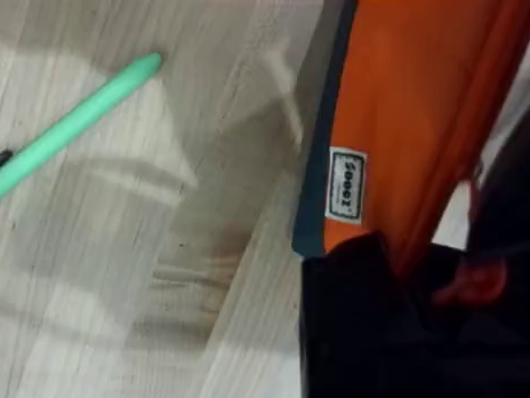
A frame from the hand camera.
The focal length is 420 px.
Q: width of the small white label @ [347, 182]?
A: A gripper closing on the small white label @ [347, 182] needs an opening of about 1.7 cm.
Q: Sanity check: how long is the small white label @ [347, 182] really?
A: The estimated length of the small white label @ [347, 182] is 3.5 cm.
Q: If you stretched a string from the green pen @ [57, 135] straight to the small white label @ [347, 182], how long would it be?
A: The small white label @ [347, 182] lies at a distance from the green pen @ [57, 135] of about 13.8 cm.
